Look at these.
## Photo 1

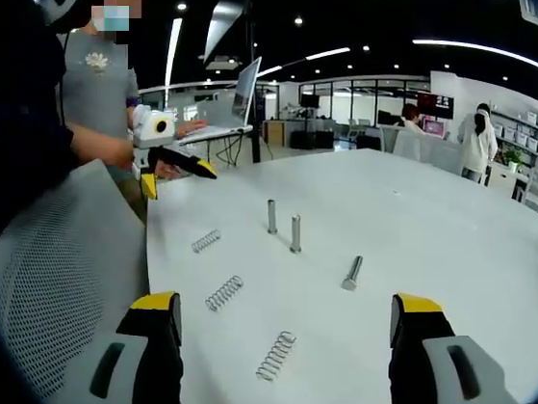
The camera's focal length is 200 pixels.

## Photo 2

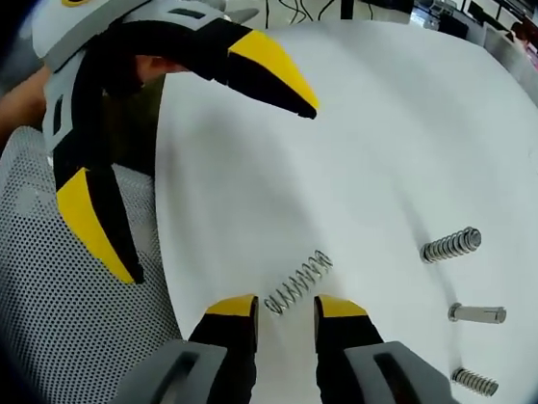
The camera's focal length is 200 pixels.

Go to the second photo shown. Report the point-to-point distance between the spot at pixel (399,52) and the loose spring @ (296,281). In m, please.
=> 0.39 metres
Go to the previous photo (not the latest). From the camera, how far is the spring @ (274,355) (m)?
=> 0.14 metres
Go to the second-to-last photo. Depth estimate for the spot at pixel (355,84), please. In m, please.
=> 4.52 metres
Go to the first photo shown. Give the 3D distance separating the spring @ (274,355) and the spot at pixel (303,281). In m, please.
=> 0.10 metres
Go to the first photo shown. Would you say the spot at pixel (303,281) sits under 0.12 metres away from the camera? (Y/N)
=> N
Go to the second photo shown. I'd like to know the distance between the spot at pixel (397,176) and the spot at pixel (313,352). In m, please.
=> 0.15 metres
